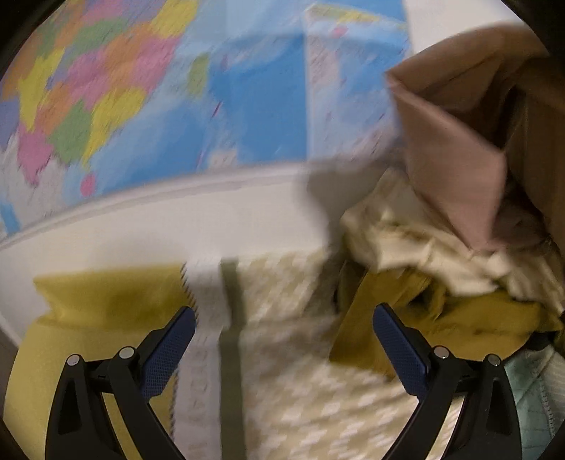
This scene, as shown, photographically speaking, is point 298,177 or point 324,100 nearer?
point 324,100

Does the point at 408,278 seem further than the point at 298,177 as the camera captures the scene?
No

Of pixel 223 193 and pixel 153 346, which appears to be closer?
pixel 153 346

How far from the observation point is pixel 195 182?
214 millimetres

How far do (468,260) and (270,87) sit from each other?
0.767 ft

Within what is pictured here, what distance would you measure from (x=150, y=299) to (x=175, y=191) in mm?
150

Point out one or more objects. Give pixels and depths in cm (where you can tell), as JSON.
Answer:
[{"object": "mustard garment", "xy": [472, 320]}, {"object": "cream garment", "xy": [422, 242]}, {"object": "patterned bedspread", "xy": [304, 392], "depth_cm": 14.9}, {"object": "pale green cloth", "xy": [532, 399]}, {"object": "yellow pillow", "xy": [86, 320]}, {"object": "coloured map", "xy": [175, 88], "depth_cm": 16.0}]

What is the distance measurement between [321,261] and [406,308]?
13.2cm

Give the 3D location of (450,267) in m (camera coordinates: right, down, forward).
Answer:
(0.142, 0.029, 0.144)

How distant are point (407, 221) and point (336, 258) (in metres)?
0.125

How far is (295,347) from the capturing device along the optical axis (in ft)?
0.617

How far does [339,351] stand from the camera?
0.167 metres

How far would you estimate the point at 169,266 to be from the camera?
0.842 ft

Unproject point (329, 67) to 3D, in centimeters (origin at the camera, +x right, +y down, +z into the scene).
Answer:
(4.5, -15.8, 16.8)

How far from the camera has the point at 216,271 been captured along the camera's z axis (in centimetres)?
26.1

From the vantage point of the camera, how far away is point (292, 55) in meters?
0.159

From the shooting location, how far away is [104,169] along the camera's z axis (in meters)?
0.186

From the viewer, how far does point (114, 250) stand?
24.1 centimetres
